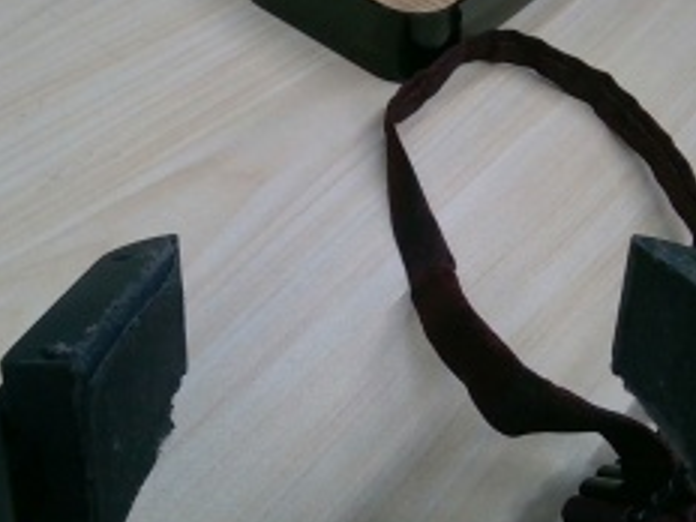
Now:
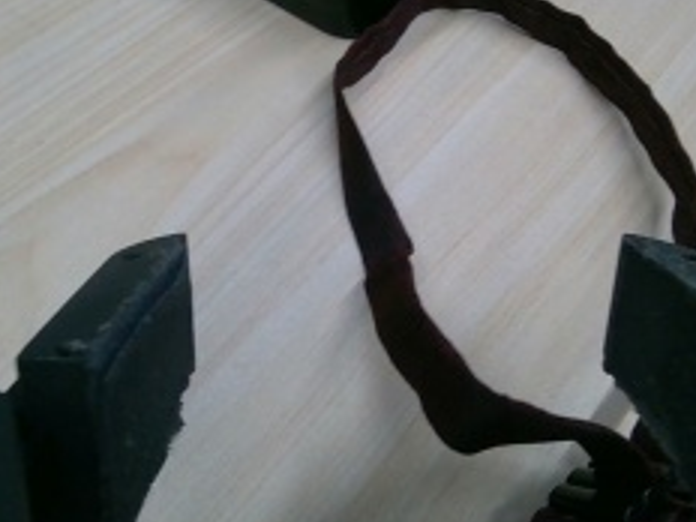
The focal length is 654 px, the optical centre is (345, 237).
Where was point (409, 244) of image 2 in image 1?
[452, 260]
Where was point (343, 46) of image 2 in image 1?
[392, 88]
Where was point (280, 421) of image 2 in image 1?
[330, 412]
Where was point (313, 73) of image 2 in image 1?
[364, 110]
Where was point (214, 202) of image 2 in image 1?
[273, 216]
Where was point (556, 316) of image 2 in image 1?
[584, 335]
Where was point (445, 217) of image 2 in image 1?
[483, 242]
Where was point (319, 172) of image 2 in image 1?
[369, 196]
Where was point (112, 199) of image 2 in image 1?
[181, 208]
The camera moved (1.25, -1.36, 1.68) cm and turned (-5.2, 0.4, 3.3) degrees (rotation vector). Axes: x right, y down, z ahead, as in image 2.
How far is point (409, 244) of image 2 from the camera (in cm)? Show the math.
Match in image 1: (452, 260)
Lens distortion: small
Corrected for the turn = (452, 260) rotated by (5.2, -0.4, -3.3) degrees = (447, 195)
Disparity in y = 195 − 244 = -49 px
Pixels from centre = 195 − 237 = -42 px
Depth = (focal length × move down − pixels from centre × move ahead) ÷ disparity = (654 × (-1.36) − (-42) × 1.68) ÷ (-49) = (-889.44 − (-70.56)) ÷ (-49) = -818.88 ÷ (-49) = 16.7 cm
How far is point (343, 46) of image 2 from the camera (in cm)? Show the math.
Match in image 1: (392, 88)
Lens distortion: small
Corrected for the turn = (392, 88) rotated by (5.2, -0.4, -3.3) degrees = (378, 22)
Disparity in x = 378 − 343 = 35 px
Pixels from centre = 378 − 345 = 33 px
Depth = (focal length × move right − pixels from centre × move ahead) ÷ disparity = (654 × 1.25 − 33 × 1.68) ÷ 35 = (817.5 − 55.44) ÷ 35 = 762.06 ÷ 35 = 21.8 cm
